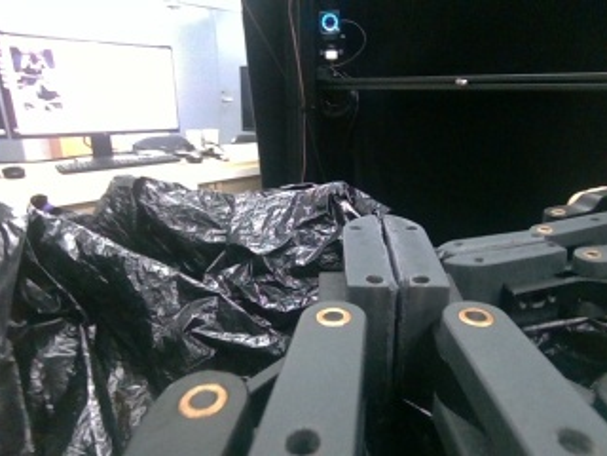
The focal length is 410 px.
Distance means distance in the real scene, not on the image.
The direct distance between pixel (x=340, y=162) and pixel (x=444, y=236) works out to 0.5 m.
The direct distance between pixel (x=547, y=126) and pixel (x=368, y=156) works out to 0.6 m.
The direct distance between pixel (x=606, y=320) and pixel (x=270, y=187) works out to 1.4 m.
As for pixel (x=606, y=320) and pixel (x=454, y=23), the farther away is pixel (x=454, y=23).
